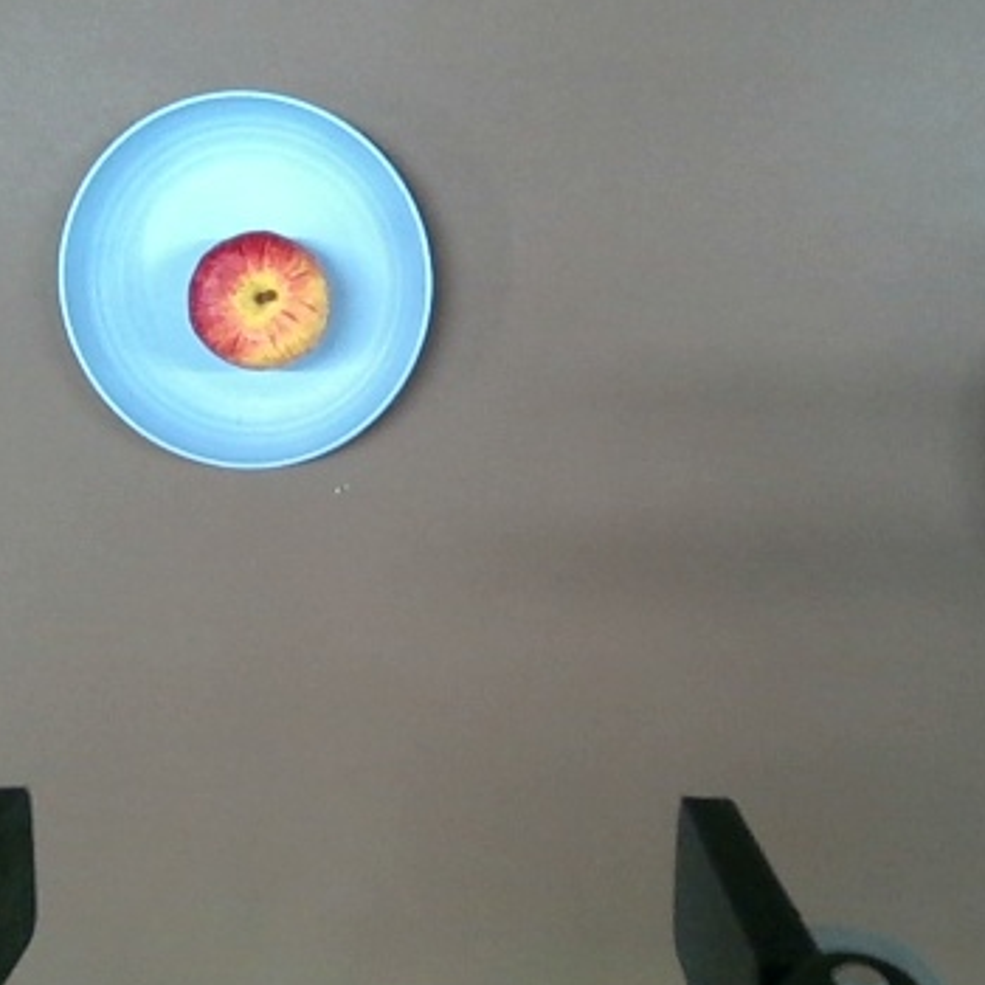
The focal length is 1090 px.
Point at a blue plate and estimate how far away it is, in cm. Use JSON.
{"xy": [212, 167], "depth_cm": 58.7}
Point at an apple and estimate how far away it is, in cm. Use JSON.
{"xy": [257, 282], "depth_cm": 53.9}
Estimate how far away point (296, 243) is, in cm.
54.8
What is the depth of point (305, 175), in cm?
58.5
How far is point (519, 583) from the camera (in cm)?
63.1
